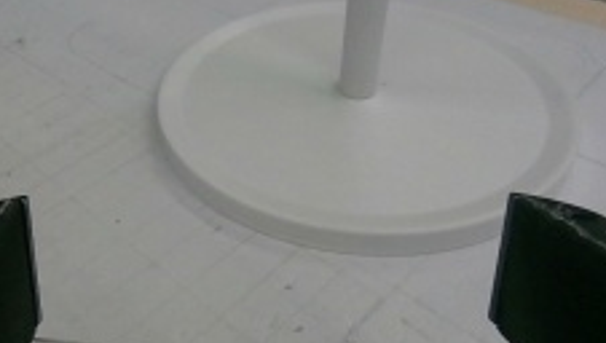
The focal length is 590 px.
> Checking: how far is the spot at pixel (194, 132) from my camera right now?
0.281 meters
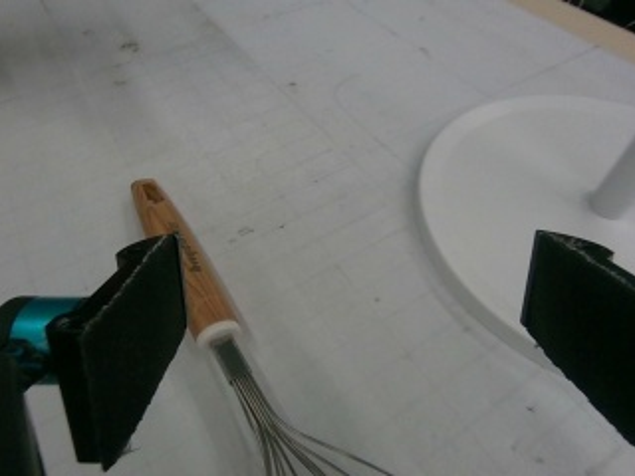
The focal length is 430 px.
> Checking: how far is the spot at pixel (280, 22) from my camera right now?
0.393 meters
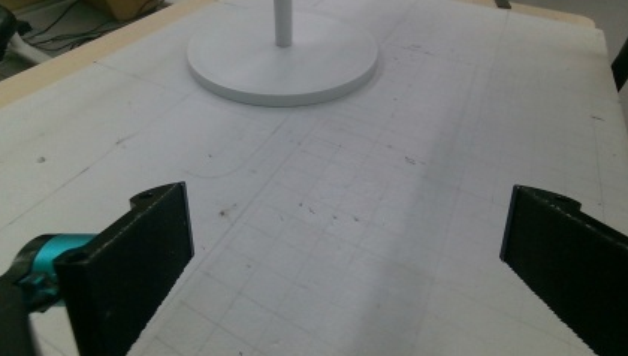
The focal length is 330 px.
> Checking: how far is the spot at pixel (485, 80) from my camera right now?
0.344 meters
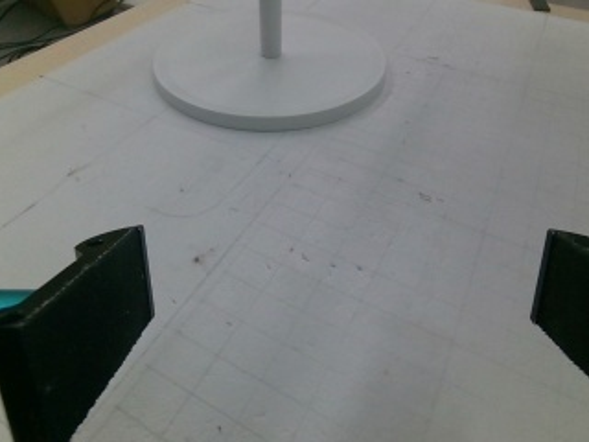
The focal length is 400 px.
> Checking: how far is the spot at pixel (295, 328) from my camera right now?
0.195 meters
